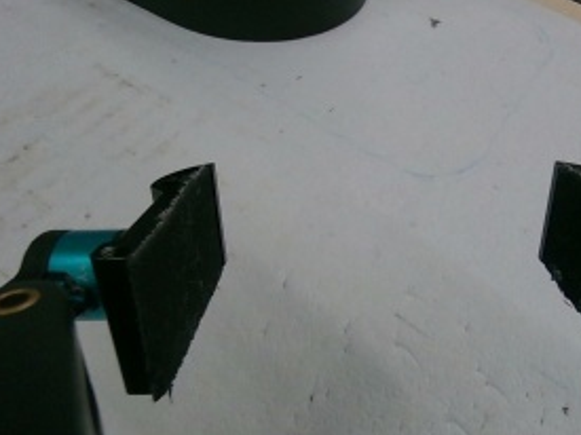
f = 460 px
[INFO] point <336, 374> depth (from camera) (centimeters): 15.2
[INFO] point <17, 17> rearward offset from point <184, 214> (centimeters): 17.3
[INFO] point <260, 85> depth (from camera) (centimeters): 23.8
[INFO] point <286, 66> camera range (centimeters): 24.8
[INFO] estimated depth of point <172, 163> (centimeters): 20.5
